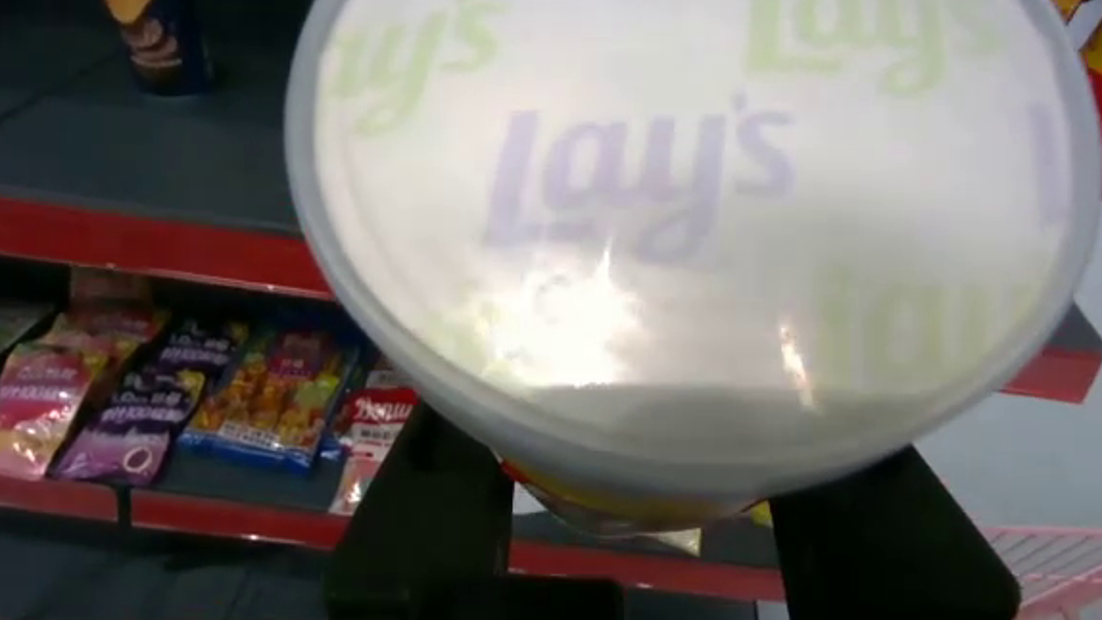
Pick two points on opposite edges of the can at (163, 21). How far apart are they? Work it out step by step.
Real span: about 6.0 cm
Edges: (122, 34), (192, 13)
Apparent span = sqrt((192 - 122)^2 + (34 - 13)^2) = 73 px
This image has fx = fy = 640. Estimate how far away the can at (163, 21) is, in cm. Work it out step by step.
Depth = focal length * real span / apparent span = 640 * 6.0 / 73 = 52.6 cm
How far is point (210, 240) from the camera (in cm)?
44.5
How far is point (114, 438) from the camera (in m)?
0.743
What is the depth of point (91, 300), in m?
0.894
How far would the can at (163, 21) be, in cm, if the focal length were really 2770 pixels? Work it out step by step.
Depth = focal length * real span / apparent span = 2770 * 6.0 / 73 = 227.7 cm
